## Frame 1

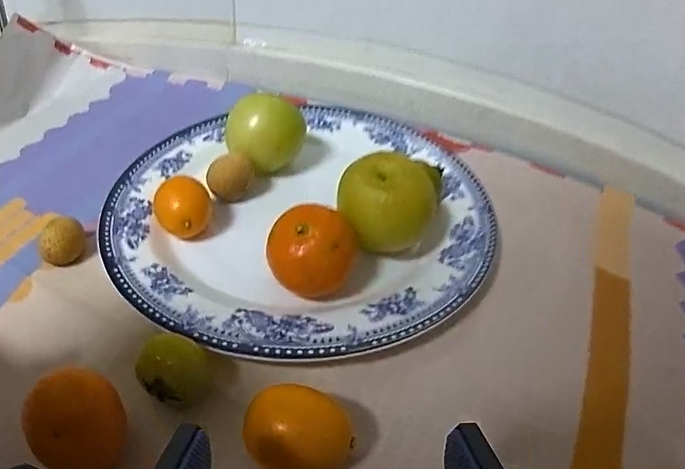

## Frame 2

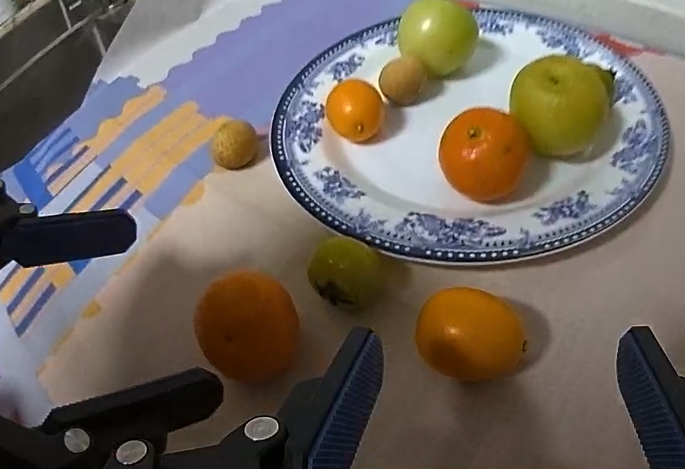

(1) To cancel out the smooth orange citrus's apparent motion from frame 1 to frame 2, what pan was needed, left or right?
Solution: right
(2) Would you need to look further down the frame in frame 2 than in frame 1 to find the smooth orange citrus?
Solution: no
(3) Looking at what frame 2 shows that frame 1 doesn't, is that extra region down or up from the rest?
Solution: down
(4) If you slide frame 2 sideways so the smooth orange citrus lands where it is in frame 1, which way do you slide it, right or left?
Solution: left
